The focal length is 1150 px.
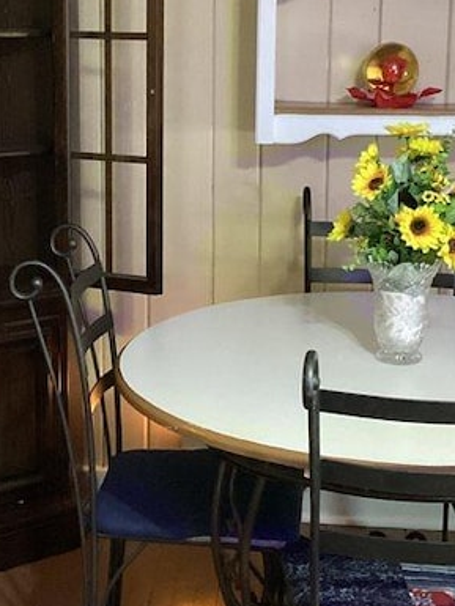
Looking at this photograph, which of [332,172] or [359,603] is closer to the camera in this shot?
[359,603]

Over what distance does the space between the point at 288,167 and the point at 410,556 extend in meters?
1.55

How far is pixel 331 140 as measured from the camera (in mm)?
3160

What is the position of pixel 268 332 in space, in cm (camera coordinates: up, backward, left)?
(-7, -259, -9)

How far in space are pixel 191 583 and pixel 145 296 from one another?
0.82 metres

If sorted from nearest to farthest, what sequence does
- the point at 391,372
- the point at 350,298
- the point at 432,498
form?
the point at 432,498 < the point at 391,372 < the point at 350,298

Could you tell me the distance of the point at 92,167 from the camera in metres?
3.25

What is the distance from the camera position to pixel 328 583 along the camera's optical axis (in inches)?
80.9

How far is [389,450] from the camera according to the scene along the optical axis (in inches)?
75.8

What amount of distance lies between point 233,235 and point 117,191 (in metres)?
0.36

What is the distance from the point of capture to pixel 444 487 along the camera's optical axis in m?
1.79

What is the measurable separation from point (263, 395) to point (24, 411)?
3.41 ft

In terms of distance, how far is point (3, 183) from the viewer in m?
3.14

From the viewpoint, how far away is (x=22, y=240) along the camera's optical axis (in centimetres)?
315

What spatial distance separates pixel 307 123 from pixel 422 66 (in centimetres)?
39

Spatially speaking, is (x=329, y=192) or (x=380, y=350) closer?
(x=380, y=350)

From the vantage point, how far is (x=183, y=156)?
10.6ft

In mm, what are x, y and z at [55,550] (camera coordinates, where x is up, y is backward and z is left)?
(-661, -3103, 461)

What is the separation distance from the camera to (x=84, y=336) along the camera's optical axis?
2.45 metres

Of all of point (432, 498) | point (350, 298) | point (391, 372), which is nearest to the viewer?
point (432, 498)

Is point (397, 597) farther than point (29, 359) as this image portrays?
No

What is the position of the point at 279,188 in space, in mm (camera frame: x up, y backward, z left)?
(322, -3216, -145)

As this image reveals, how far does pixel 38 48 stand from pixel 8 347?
2.63 feet
